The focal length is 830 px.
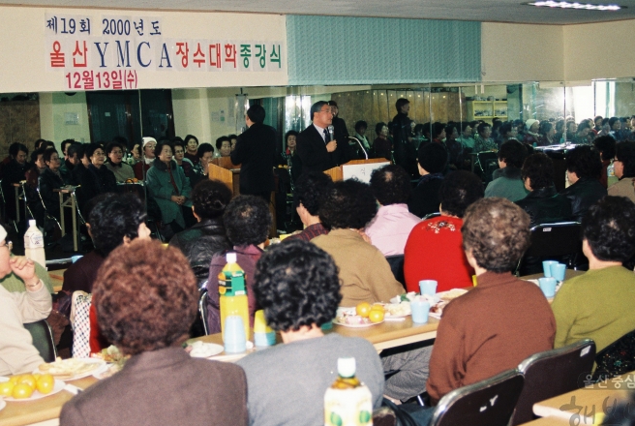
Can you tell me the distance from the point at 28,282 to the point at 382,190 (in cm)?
240

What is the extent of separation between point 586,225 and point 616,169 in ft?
12.9

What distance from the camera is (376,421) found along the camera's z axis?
220 centimetres

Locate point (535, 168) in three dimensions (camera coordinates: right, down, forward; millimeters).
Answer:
(1612, -324, 6201)

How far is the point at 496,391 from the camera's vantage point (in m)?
2.44

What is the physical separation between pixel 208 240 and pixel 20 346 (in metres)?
1.79

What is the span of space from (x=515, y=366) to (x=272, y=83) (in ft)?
22.2

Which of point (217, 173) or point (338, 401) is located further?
point (217, 173)

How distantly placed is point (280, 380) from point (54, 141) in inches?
343

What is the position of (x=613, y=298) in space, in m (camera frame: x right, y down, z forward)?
(1.11, 0.32, 3.16)

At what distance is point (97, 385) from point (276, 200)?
8.31 meters

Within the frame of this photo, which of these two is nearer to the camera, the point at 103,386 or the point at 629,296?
the point at 103,386

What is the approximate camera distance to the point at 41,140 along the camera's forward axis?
990 cm

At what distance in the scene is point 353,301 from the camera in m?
4.06

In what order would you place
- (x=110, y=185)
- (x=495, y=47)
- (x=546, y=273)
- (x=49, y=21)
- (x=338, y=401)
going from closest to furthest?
(x=338, y=401), (x=546, y=273), (x=49, y=21), (x=110, y=185), (x=495, y=47)

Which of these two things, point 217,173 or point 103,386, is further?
point 217,173

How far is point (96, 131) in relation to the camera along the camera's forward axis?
34.0 feet

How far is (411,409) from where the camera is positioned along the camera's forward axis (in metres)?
3.12

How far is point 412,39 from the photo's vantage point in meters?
10.4

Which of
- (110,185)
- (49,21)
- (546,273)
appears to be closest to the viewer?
(546,273)

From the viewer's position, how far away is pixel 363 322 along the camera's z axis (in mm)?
3626

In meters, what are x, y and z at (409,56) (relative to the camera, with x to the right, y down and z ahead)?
(1.14, -1.93, 10.36)

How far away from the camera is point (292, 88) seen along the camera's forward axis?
410 inches
